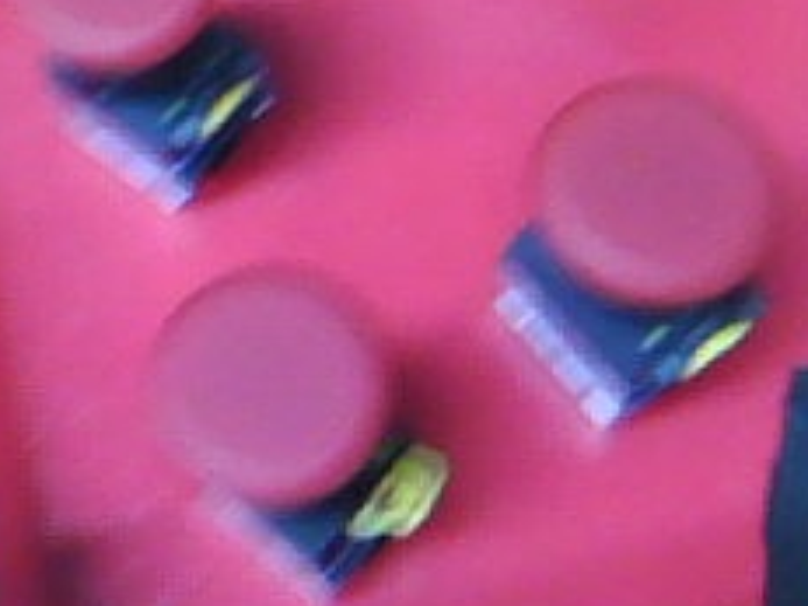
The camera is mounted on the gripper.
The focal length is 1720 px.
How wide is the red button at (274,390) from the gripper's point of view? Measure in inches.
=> 1.4
